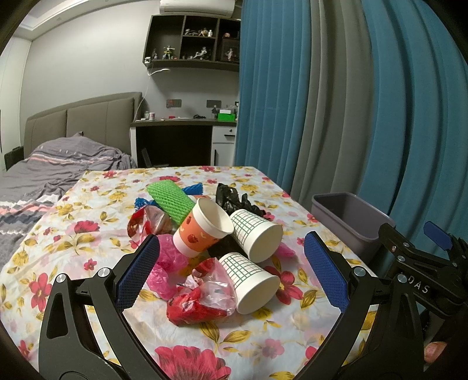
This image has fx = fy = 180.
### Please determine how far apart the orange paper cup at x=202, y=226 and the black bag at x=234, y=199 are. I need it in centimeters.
11.6

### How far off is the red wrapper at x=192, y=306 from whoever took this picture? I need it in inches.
6.5

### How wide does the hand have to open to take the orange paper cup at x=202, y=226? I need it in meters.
0.057

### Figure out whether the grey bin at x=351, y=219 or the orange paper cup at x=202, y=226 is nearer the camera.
orange paper cup

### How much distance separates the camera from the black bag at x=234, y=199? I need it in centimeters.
33.7

